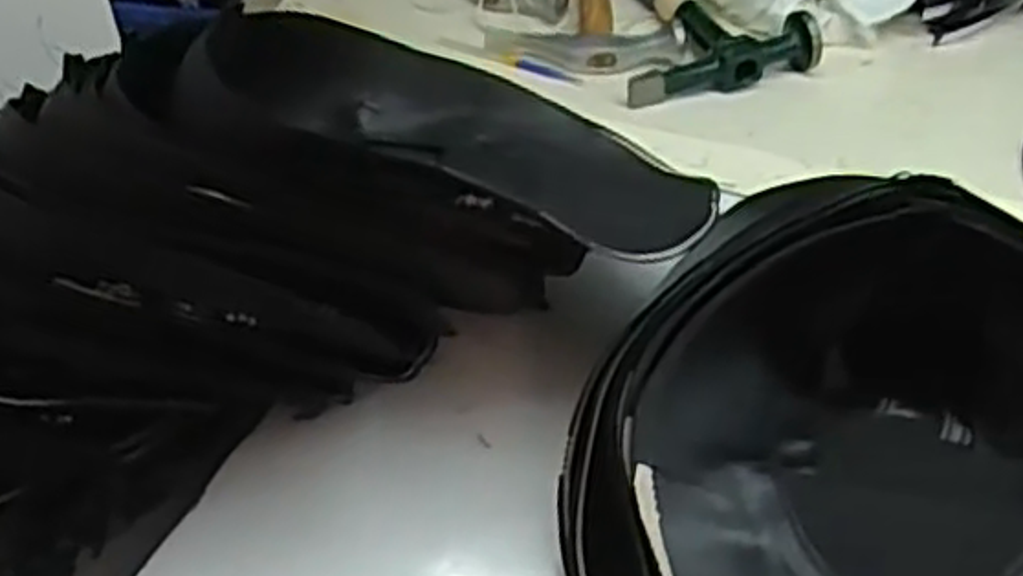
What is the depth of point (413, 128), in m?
0.504
